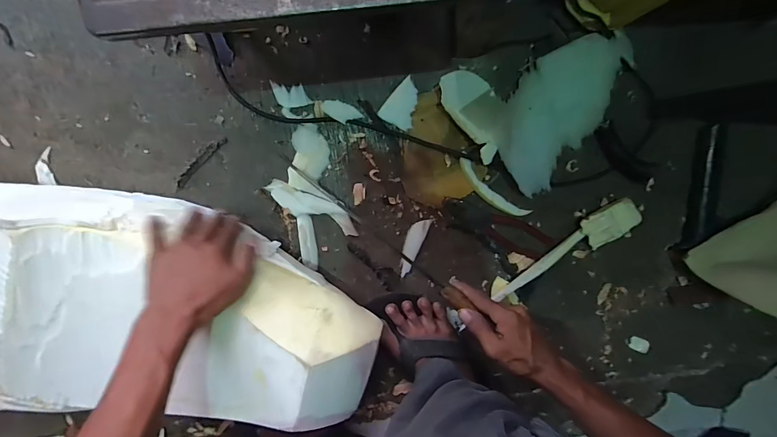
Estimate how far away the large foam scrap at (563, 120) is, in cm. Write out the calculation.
Opposite edges: (621, 31), (508, 172)
Physical span across the line of sight ≈ 27.3 cm
Span in the image = √((621 − 508)² + (172 − 31)²) = 181 px
Focal length ≈ 350 px
Distance = focal length × physical span / span in the image = 350 × 27.3 / 181 = 52.8 cm
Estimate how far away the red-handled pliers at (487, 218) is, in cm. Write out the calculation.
Opposite edges: (447, 199), (550, 245)
Physical span across the line of sight ≈ 18.1 cm
Span in the image = √((550 − 447)² + (245 − 199)²) = 113 px
Distance = focal length × physical span / span in the image = 350 × 18.1 / 113 = 56.1 cm
